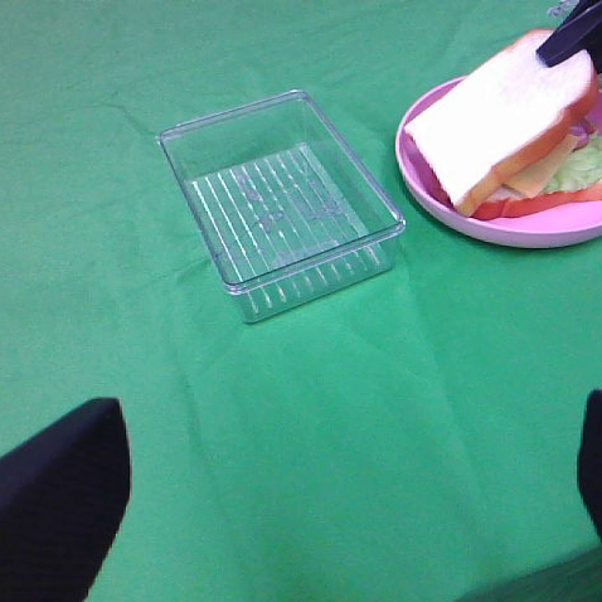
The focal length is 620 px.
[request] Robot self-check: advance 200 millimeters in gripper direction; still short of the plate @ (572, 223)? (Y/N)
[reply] Y.
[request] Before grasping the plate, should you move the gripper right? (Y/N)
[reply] Y.
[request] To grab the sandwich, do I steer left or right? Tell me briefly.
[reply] Right for the sandwich.
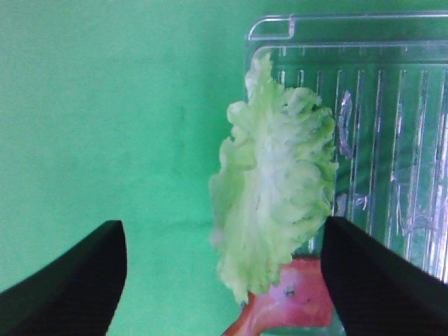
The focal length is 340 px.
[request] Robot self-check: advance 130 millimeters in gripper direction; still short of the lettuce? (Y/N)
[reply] N.
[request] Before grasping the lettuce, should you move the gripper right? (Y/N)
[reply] Y.
